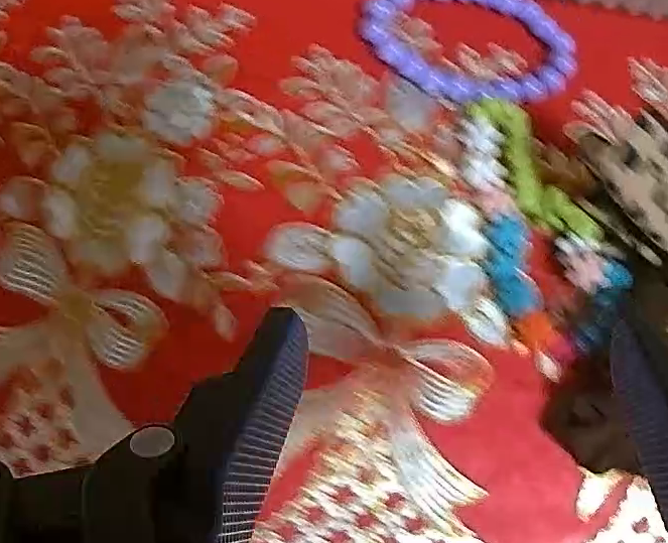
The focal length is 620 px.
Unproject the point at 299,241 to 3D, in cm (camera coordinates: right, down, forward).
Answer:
(-1.1, -1.0, 20.1)

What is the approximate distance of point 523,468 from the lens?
0.606ft

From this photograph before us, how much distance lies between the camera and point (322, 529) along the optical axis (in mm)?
182

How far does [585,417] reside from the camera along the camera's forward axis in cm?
17.5

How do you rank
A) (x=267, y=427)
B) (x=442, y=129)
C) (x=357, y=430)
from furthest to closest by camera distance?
(x=442, y=129), (x=357, y=430), (x=267, y=427)

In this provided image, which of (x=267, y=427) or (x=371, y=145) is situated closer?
(x=267, y=427)

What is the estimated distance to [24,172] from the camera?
206 millimetres

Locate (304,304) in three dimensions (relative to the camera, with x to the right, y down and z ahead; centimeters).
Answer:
(-0.9, 1.1, 19.6)

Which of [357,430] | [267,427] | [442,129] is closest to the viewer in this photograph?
[267,427]

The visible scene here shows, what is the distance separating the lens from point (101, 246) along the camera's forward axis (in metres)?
0.200

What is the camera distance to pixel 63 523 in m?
0.077

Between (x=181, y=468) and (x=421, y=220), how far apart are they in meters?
0.136

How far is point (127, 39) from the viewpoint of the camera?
0.217 m

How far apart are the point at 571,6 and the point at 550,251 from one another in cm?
10.4

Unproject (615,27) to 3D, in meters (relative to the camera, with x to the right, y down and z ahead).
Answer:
(0.112, -0.098, 0.219)

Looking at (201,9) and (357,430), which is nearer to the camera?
(357,430)

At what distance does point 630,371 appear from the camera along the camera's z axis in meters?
0.103

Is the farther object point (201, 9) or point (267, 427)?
point (201, 9)

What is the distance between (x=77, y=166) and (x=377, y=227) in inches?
4.26

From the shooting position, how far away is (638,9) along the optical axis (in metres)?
0.215

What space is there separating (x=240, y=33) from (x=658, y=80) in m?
0.165

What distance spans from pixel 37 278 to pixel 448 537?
6.19 inches

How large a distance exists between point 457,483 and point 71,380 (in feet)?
0.417
